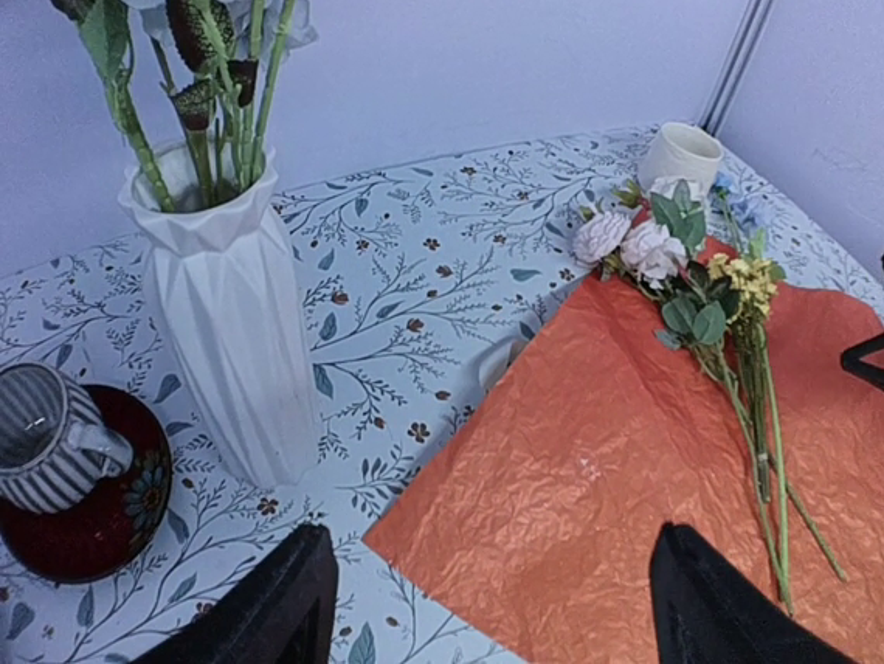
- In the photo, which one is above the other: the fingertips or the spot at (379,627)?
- In the photo, the fingertips are above the spot at (379,627).
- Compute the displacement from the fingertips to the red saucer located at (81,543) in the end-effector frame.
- It's 0.28m to the left, 0.18m down and 0.09m forward.
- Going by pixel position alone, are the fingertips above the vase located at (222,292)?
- No.
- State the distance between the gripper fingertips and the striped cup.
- It measures 0.31m.
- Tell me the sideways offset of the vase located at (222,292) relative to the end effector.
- Roughly 0.11m to the left.
